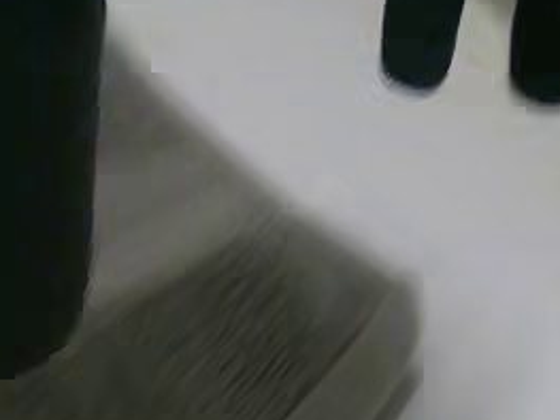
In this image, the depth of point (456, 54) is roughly 0.530 m.
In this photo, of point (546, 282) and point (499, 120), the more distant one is point (499, 120).
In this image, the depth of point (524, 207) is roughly 0.450 m.
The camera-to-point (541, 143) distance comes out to 0.510 m.
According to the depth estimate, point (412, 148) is 0.432 m from the camera.
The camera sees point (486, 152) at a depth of 0.469 m.
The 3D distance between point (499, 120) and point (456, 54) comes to 0.056 m.
